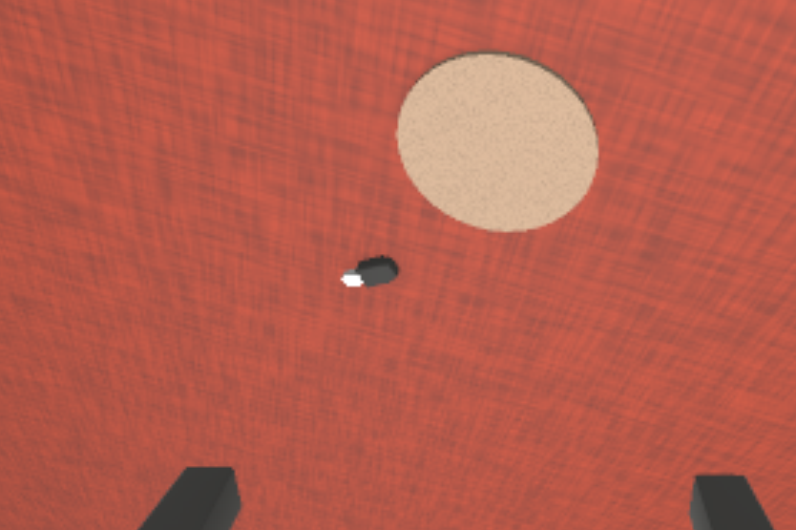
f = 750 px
Projected onto the approach axis, the distance from the fingertips to the coaster located at (496,141) comes to 26 cm.
Checking the plug located at (373,273) against the spot at (184,296), the one nearer my gripper is the plug located at (373,273).
The lateral move that lines the hand up with the spot at (422,328) is 5 cm to the left.
The lateral correction needed for the spot at (118,4) is to the left.
Projected onto the approach axis, the distance from the fingertips to the spot at (118,4) comes to 27 cm.
To be level with the spot at (422,328), the gripper must still advance 33 cm.
